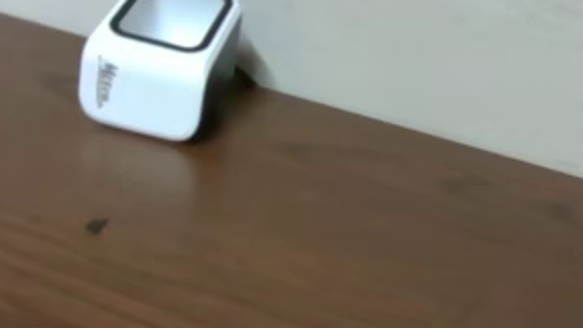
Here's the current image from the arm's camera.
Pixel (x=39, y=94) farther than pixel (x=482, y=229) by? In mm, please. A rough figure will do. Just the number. 77
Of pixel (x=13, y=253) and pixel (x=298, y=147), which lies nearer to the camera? pixel (x=13, y=253)
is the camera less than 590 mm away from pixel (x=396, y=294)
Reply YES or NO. YES.
